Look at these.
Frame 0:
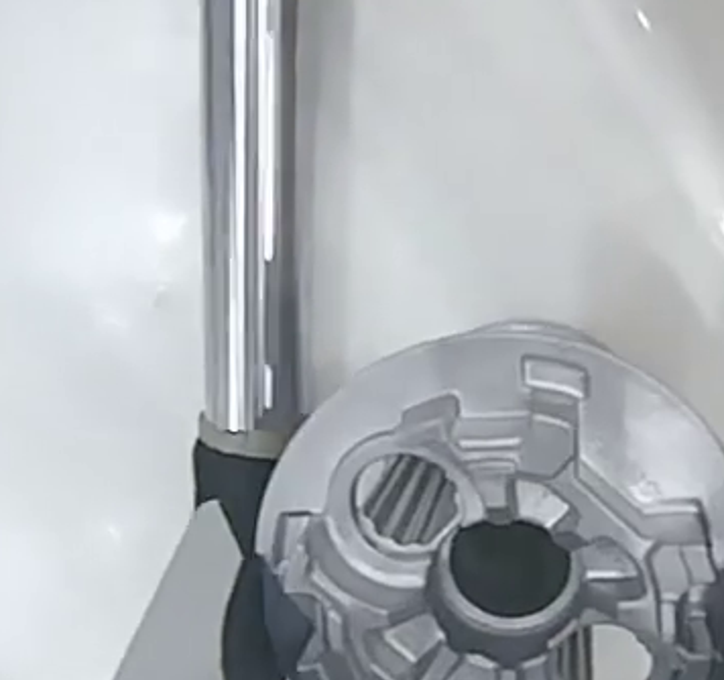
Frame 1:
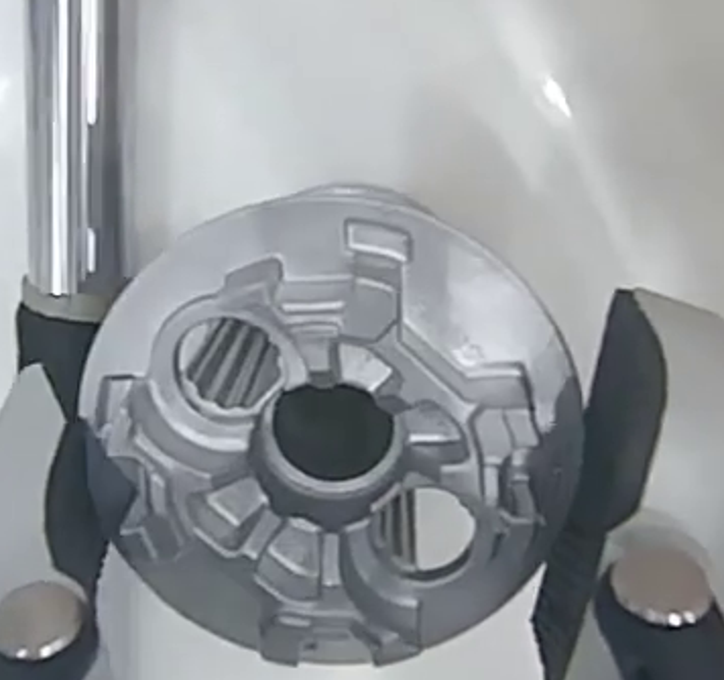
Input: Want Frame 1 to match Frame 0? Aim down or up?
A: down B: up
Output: B
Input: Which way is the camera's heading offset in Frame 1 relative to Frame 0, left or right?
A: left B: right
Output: B
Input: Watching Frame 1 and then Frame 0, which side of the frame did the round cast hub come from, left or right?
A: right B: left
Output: B
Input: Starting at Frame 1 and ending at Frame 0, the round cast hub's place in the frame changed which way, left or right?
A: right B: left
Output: A
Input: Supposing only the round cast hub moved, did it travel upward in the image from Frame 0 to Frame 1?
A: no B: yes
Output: B
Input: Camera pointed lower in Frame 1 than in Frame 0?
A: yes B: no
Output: A
